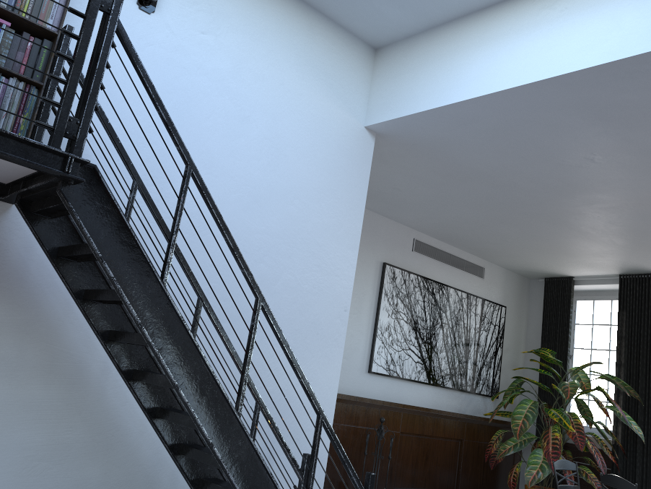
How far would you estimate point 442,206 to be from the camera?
22.5 feet

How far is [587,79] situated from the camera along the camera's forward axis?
3.90 metres

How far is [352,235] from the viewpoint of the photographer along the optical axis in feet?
16.3

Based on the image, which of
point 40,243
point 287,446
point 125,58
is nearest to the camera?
point 40,243

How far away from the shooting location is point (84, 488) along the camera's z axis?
3.48m

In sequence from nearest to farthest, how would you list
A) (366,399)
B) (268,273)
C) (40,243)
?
1. (40,243)
2. (268,273)
3. (366,399)

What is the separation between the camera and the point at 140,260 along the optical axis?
2842mm

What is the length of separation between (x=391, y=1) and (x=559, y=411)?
524 cm

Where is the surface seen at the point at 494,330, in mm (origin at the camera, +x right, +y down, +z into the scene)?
(2339, 1184, 8961)

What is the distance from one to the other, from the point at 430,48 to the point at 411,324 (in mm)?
3868

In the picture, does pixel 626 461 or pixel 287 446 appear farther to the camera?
pixel 626 461

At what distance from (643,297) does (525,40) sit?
528 centimetres

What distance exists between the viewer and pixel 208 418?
3.04 meters

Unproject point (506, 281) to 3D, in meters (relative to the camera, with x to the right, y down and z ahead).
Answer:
(2.60, 0.53, 9.29)

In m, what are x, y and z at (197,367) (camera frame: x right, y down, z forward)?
(-0.60, 0.58, 3.01)

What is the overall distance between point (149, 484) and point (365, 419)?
3776 mm

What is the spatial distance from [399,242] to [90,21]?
553 cm

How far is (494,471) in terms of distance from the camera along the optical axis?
345 inches

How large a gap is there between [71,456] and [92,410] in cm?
25

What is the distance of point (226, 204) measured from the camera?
418cm

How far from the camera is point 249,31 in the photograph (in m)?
4.38

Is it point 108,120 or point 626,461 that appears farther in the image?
point 626,461
